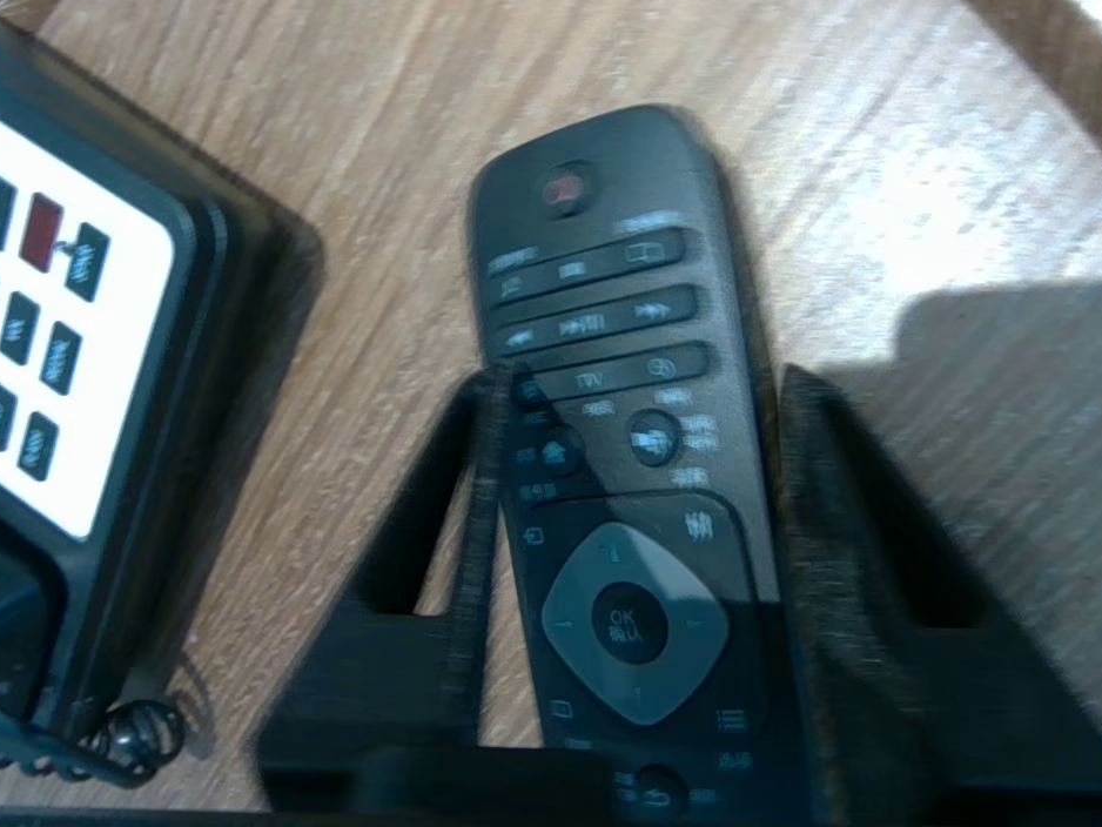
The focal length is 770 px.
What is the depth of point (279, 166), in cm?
17.3
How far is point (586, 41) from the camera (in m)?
0.141
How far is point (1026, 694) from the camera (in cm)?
6.4
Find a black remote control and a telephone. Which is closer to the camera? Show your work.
Black remote control: at (607, 288), depth: about 11.7 cm
Telephone: at (48, 247), depth: about 15.3 cm
Compare the depths: 11.7 < 15.3
Closer: black remote control
